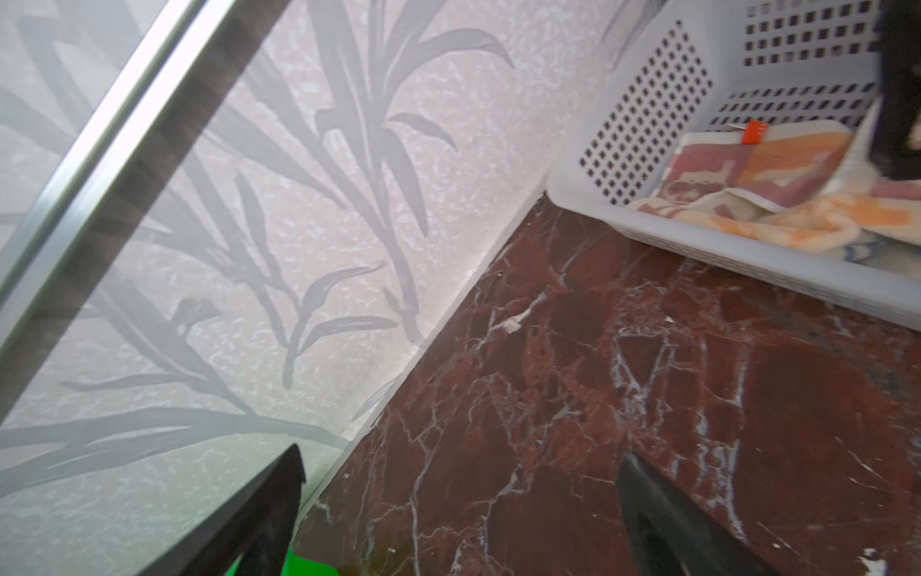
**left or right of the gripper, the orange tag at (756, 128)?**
I'd say right.

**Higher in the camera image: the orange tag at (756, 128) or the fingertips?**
In the camera image, the orange tag at (756, 128) appears higher than the fingertips.

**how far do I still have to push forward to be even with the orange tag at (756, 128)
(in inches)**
Roughly 10.3 in.

